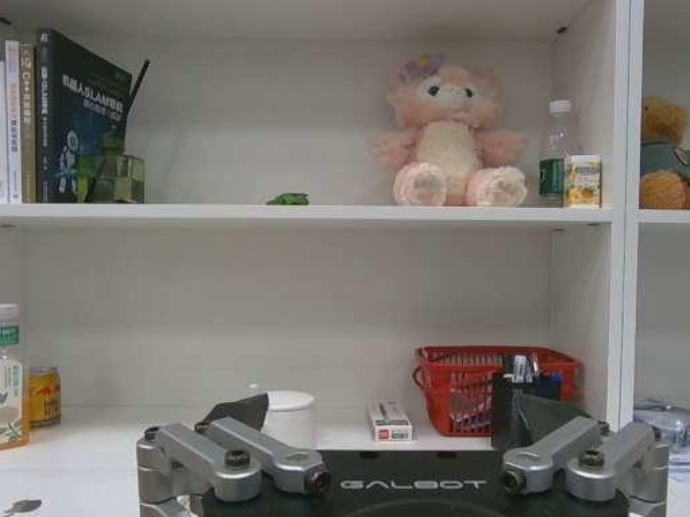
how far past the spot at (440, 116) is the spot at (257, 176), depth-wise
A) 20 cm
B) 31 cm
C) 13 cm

C

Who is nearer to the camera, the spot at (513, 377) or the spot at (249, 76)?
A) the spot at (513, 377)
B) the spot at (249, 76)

A

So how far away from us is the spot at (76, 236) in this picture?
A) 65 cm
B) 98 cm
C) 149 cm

B

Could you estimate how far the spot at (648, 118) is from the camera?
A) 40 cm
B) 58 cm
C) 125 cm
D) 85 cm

D

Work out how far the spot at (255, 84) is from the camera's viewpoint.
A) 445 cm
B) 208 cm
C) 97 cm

C

